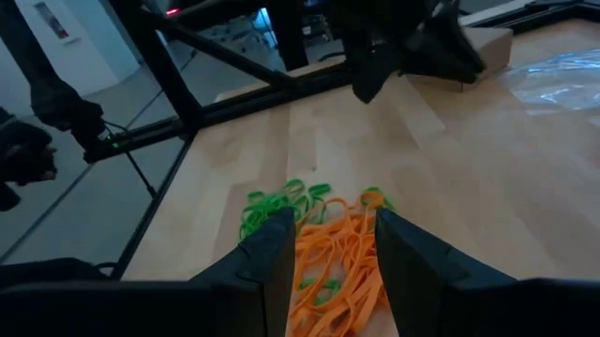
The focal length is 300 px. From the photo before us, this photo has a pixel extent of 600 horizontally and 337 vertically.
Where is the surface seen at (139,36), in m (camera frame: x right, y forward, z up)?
(-0.289, 0.534, 0.236)

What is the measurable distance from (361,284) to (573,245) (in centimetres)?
16.2

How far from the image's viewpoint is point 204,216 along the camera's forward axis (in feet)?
1.31

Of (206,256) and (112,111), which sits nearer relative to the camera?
(206,256)

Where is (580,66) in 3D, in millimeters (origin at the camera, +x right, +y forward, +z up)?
(366, 399, 136)

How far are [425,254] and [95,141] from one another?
2.544 feet

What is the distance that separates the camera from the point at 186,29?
21.61 inches

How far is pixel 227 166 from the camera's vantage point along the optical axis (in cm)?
48.4

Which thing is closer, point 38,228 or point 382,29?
point 382,29

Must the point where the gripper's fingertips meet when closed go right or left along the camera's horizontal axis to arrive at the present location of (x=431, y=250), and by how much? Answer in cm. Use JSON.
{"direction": "right", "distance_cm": 2.0}

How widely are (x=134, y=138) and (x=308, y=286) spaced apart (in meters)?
0.60

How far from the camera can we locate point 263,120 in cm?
57.8

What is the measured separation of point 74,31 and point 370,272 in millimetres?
5424

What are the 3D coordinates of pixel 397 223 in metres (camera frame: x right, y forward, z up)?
(0.027, 0.087, -0.015)

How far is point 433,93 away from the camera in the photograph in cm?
46.4

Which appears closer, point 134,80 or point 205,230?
point 205,230

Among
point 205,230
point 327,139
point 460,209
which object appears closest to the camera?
point 460,209

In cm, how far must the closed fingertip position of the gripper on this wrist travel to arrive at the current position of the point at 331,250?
18.3

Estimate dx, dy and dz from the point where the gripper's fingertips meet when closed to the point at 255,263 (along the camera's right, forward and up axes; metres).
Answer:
(-0.021, -0.043, -0.002)

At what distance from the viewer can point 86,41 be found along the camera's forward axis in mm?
4218

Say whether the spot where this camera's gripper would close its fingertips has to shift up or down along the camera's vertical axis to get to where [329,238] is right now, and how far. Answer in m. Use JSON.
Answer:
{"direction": "down", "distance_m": 0.047}

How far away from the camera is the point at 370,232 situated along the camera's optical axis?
0.930 feet

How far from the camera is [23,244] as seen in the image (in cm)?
191.3

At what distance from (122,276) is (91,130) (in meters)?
0.44

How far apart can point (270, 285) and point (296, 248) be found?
0.756 feet

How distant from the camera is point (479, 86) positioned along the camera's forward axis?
439 mm

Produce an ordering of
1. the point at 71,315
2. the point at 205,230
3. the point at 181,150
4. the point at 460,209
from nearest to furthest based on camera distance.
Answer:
the point at 71,315 < the point at 460,209 < the point at 205,230 < the point at 181,150
